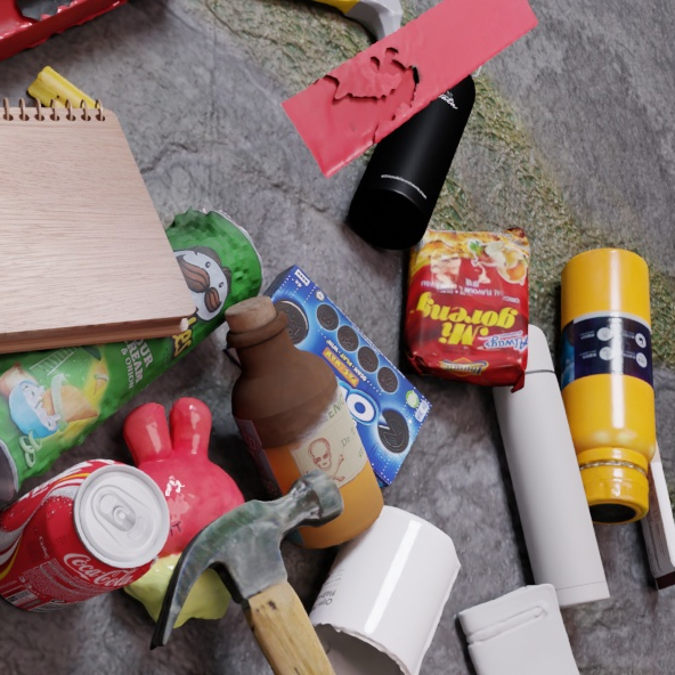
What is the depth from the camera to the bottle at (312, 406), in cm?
64.6
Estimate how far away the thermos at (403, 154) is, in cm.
85.2
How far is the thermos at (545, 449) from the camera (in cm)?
82.3
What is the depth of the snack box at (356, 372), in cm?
73.1
